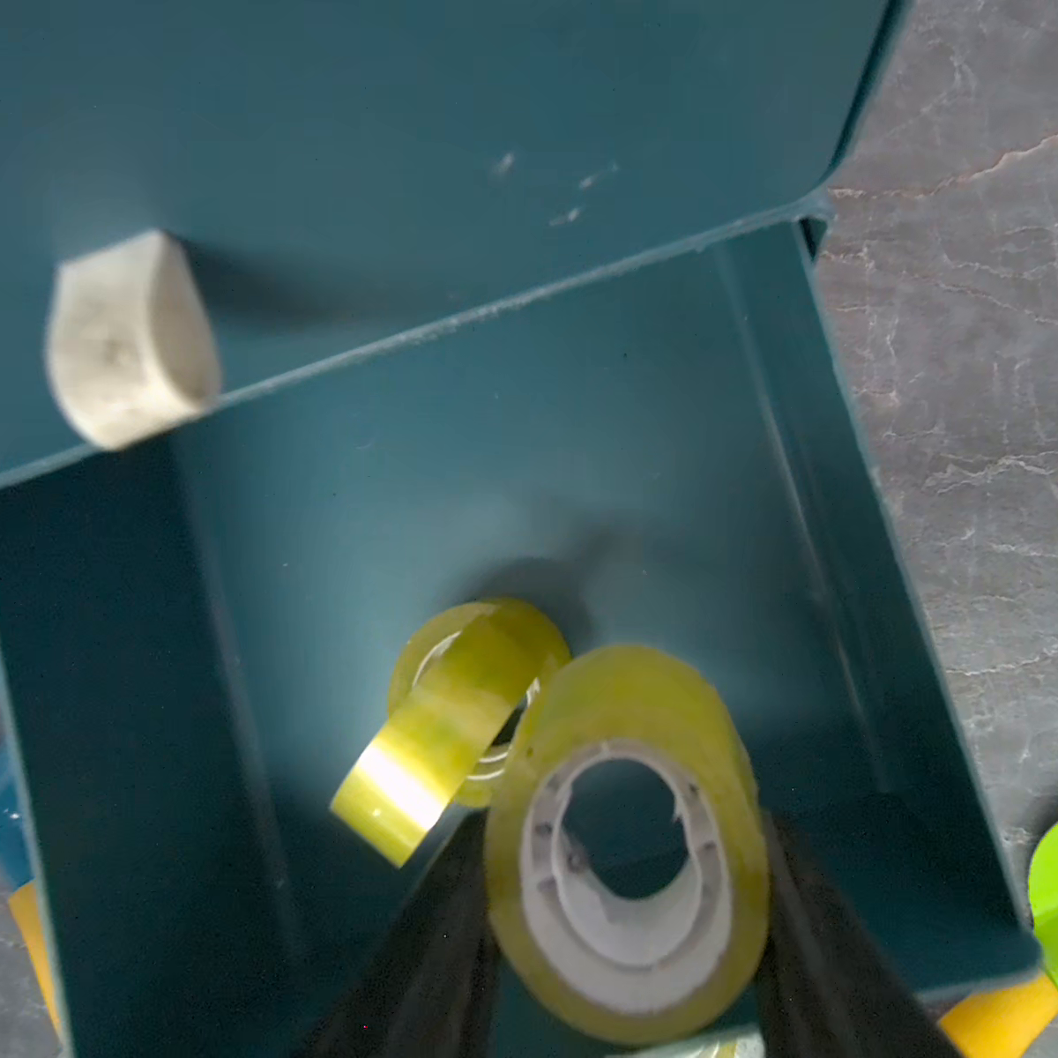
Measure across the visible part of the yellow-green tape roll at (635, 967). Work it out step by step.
Actual size ≈ 3.6 cm
Edges: (485, 859), (762, 832)
Size in pixels = √((762 − 485)² + (859 − 832)²) = 278 px
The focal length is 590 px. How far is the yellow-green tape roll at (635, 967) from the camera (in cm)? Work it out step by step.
Depth = focal length × actual size ÷ size in pixels = 590 × 3.6 ÷ 278 = 7.6 cm
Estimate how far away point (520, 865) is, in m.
0.076
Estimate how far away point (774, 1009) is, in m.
0.077
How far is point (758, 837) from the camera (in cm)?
7.7
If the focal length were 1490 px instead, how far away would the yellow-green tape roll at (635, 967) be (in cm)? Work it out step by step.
Depth = focal length × actual size ÷ size in pixels = 1490 × 3.6 ÷ 278 = 19.3 cm
